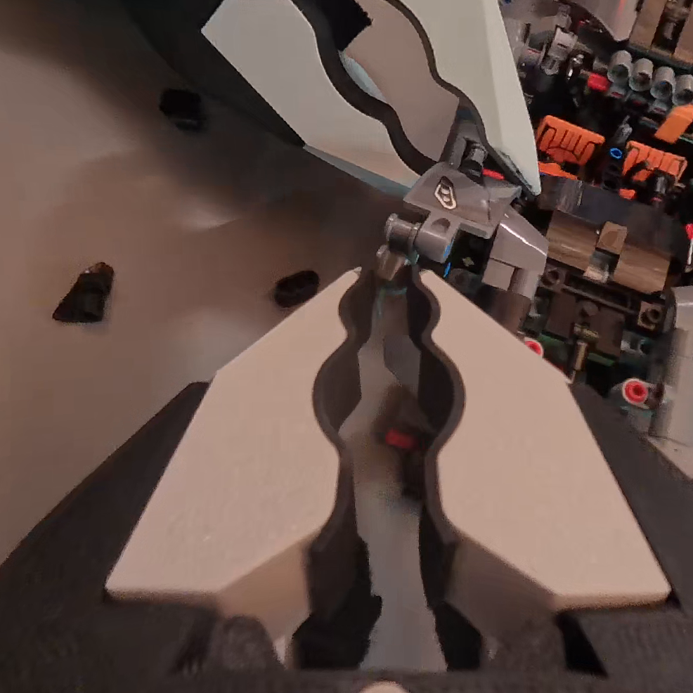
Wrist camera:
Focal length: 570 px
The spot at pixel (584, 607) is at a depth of 2.4 inches.
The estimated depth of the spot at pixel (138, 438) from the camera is 3.4 inches.
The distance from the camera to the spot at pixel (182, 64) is 6.4 inches.
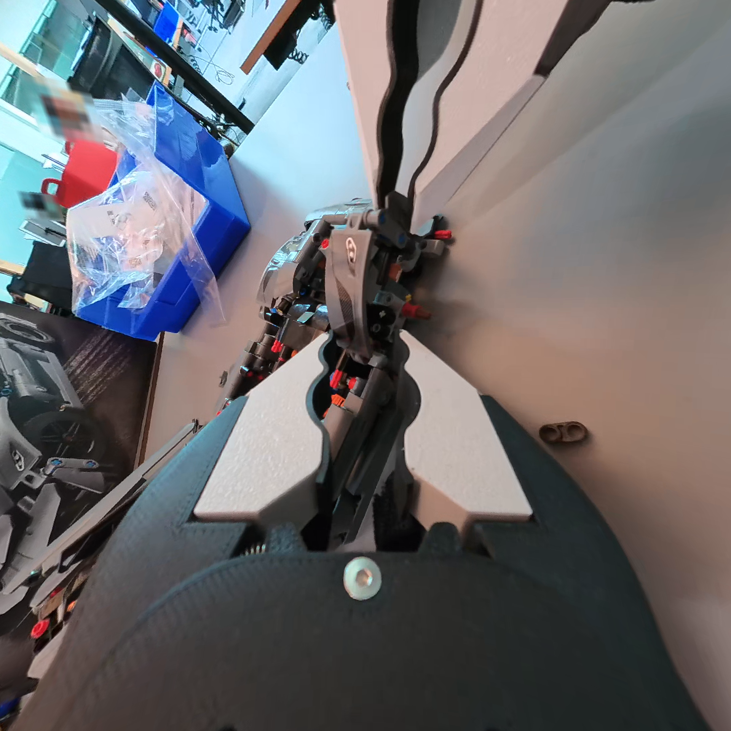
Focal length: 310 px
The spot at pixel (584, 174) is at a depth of 5.5 inches.
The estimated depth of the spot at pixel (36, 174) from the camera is 188.2 inches.
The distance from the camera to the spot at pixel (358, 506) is 6.1 inches.
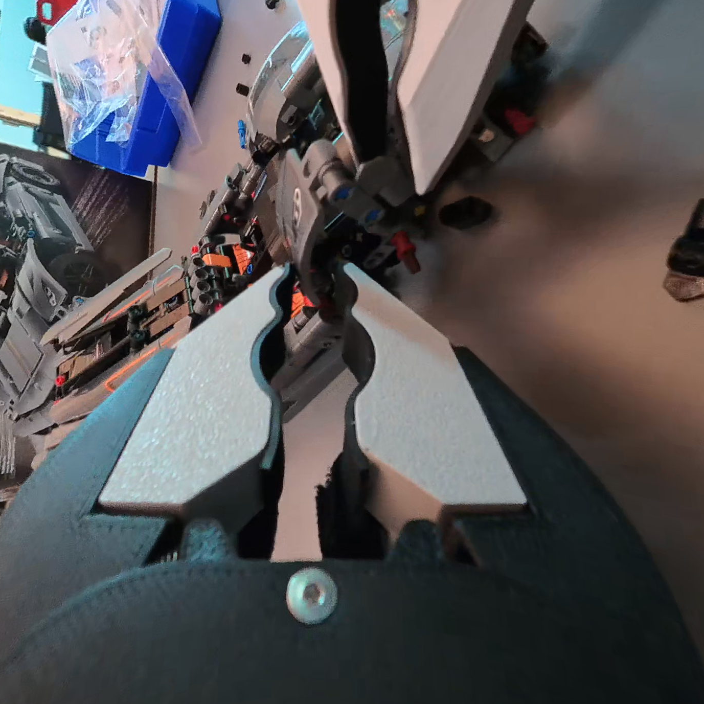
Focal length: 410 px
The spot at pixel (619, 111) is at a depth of 4.3 inches.
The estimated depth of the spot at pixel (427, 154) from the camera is 3.7 inches.
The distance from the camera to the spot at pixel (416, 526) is 2.5 inches.
